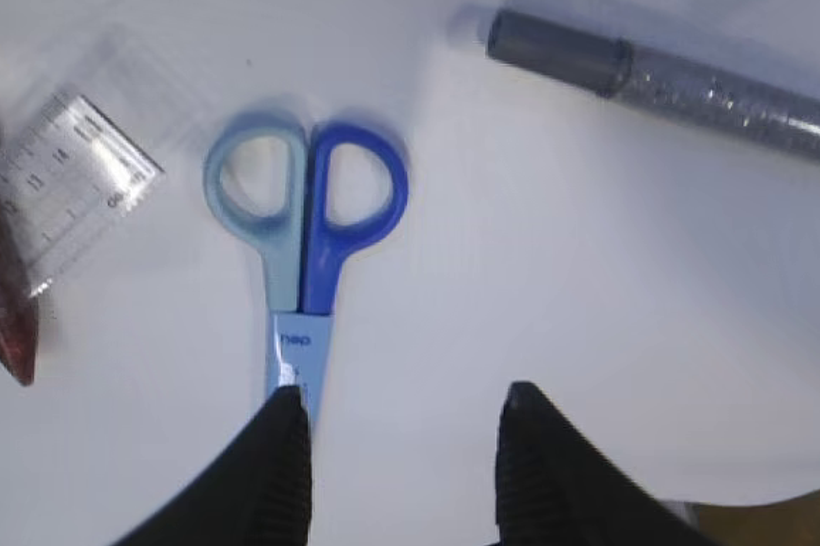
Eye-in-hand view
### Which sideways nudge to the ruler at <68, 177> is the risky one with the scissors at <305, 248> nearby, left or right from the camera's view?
right

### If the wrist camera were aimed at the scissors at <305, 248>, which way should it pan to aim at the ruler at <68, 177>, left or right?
left

